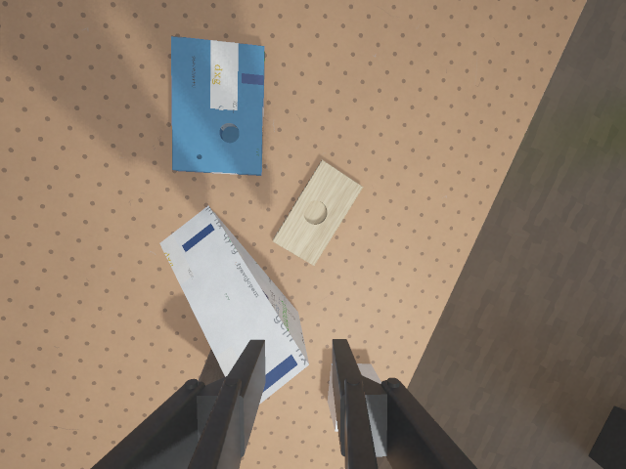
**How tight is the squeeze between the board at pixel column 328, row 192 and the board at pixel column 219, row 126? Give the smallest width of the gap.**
Roughly 4cm

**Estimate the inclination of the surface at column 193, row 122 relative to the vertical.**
Roughly 90 degrees

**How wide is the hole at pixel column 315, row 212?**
Roughly 2cm

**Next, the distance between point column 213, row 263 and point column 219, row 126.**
Roughly 11cm

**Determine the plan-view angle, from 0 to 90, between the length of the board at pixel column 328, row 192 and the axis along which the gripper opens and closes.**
Roughly 58 degrees

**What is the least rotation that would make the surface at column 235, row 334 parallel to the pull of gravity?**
Roughly 55 degrees

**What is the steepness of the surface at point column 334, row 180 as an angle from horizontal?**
Roughly 0 degrees

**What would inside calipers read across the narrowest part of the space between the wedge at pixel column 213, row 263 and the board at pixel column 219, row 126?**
Roughly 3cm

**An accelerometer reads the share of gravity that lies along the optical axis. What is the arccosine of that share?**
Roughly 10 degrees

